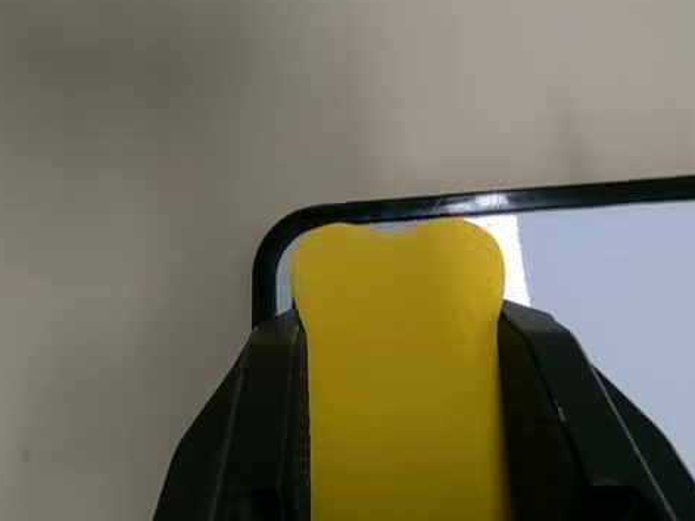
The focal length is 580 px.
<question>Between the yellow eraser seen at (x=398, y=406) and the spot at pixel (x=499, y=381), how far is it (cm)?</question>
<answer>1.5 centimetres.</answer>
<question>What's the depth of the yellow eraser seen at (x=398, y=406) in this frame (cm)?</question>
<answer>8.3 centimetres.</answer>
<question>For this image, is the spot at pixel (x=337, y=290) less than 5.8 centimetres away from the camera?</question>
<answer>Nope.</answer>
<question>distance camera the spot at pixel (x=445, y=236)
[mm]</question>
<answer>91 millimetres.</answer>
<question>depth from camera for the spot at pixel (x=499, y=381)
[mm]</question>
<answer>84 millimetres.</answer>
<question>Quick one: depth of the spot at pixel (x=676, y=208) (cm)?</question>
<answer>11.1 centimetres.</answer>
